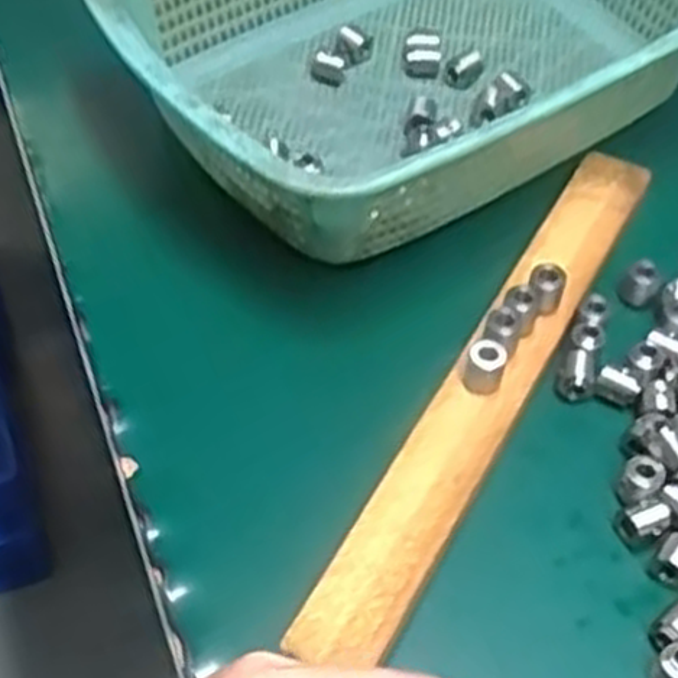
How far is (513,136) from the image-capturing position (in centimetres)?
48.7

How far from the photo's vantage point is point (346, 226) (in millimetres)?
488

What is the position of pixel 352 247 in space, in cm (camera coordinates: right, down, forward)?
(0.6, -4.1, 50.5)

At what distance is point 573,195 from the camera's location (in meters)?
0.533

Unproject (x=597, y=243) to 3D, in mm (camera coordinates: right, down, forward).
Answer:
(124, -44, 516)

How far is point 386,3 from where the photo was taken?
2.147ft

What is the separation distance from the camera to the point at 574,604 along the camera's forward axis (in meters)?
0.402

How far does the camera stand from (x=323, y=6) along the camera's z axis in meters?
0.637

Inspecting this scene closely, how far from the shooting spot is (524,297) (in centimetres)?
46.1

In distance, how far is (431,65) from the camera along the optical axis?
24.26 inches

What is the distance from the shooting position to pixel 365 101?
603 millimetres

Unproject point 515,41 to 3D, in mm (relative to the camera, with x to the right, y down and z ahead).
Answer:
(101, -167, 633)
